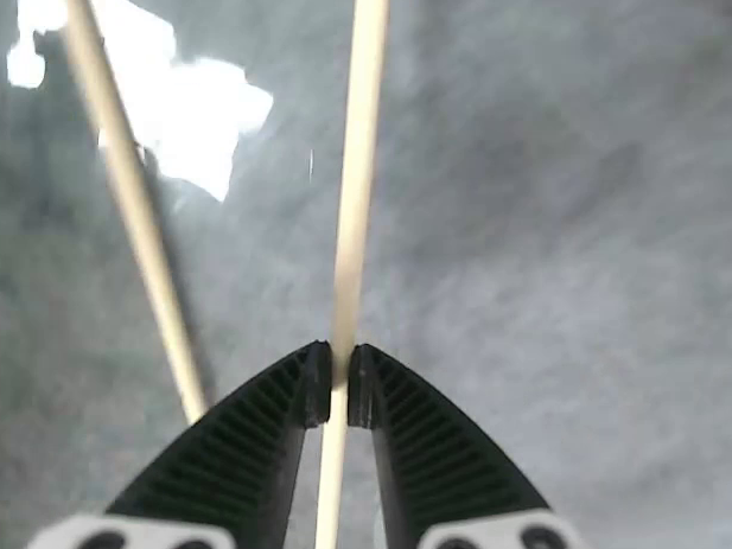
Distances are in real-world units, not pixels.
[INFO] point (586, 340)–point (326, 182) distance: 9 cm
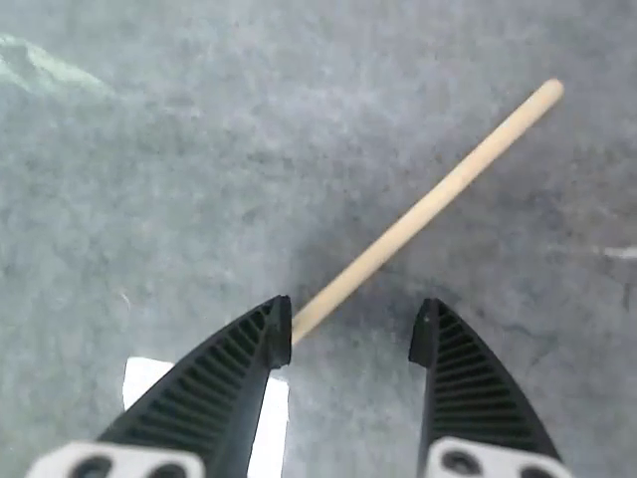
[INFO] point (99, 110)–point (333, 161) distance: 8 cm
